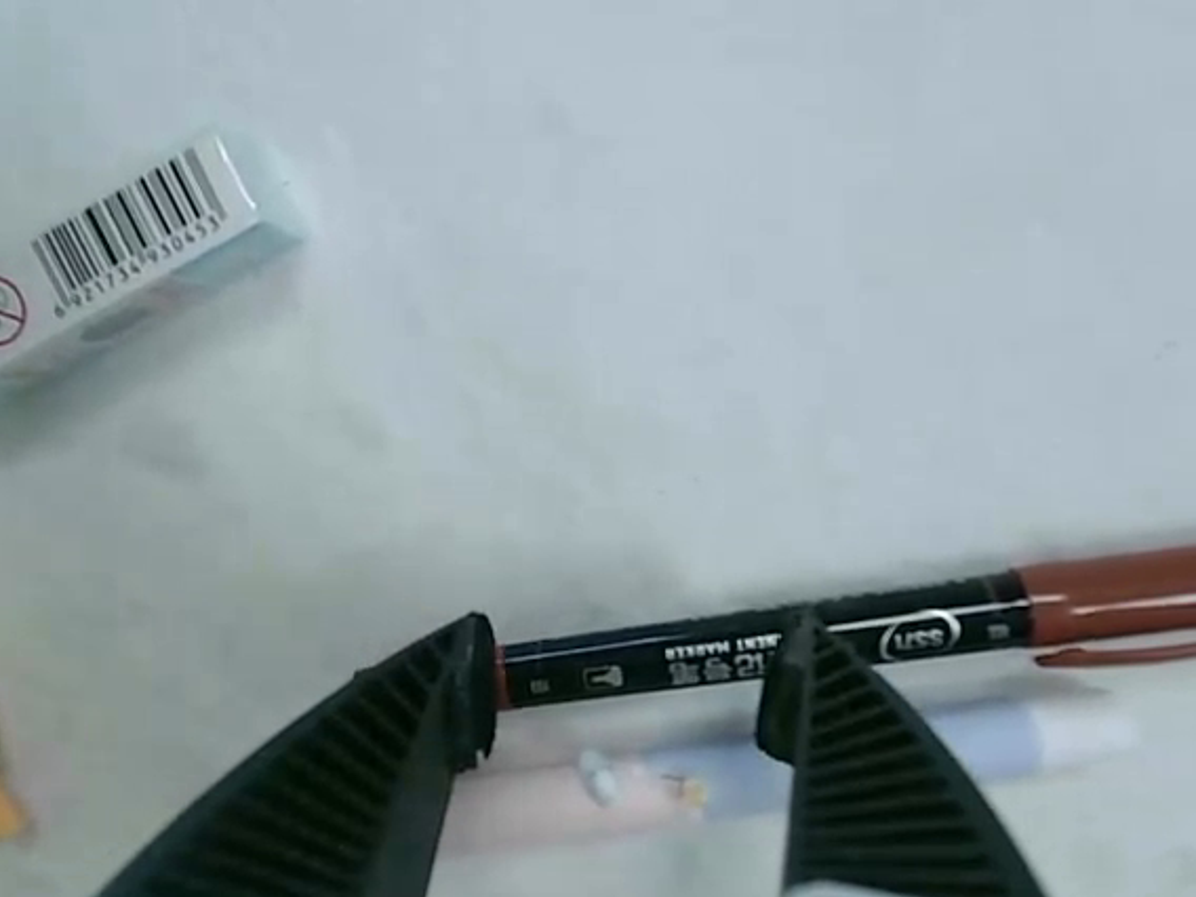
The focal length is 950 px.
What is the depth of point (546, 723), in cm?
15.3
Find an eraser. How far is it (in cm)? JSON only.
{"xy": [192, 222], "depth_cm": 13.1}
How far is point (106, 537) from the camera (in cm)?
15.7
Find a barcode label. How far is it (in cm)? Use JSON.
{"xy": [150, 222], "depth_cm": 13.2}
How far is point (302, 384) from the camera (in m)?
0.150
